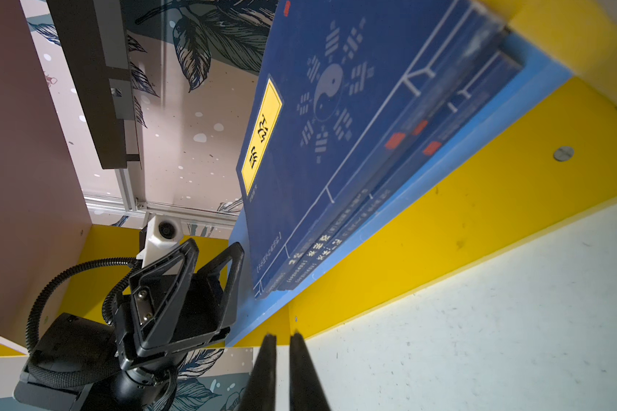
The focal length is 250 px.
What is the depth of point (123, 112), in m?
0.333
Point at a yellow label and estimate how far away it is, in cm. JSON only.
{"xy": [270, 107], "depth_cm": 17.6}
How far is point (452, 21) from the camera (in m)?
0.063
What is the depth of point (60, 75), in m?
0.462
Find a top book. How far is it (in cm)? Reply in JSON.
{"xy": [369, 59], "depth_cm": 8.9}
